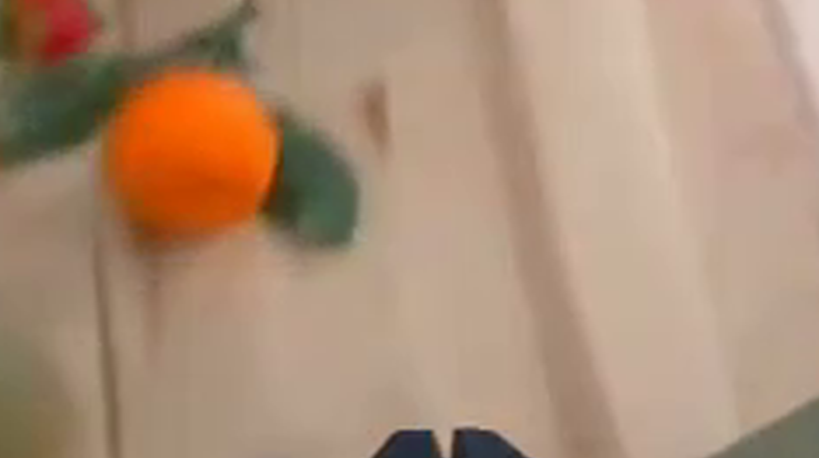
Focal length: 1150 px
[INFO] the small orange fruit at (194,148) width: 43 millimetres
